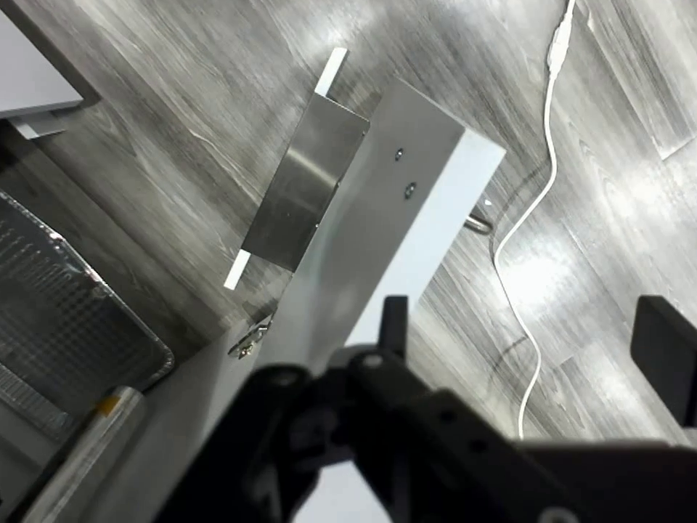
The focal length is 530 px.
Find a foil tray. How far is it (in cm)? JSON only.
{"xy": [19, 306], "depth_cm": 101.9}
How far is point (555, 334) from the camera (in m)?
1.179
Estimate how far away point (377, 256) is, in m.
0.237
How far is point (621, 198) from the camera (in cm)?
107.9
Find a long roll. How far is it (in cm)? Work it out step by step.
Pixel: (88, 451)
Edges: (71, 450), (107, 474)
Apparent size = sqrt((107 - 71)**2 + (474 - 450)**2) = 43 px
Physical size ~ 5.9 cm
Distance = focal length * physical size / apparent size = 530 * 5.9 / 43 = 72.7 cm
